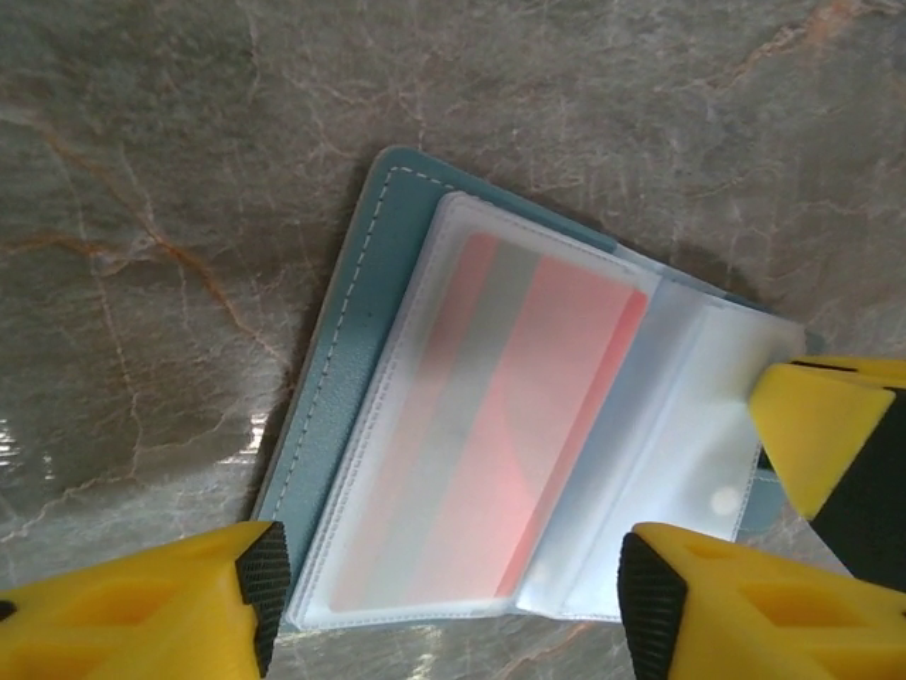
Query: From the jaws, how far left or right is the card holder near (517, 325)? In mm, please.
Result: 13 mm right
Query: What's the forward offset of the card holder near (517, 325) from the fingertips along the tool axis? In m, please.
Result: 0.035 m
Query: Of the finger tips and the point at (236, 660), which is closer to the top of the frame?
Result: the finger tips
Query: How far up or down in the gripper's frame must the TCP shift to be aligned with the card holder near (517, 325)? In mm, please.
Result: 25 mm up
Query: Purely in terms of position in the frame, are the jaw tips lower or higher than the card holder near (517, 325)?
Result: lower
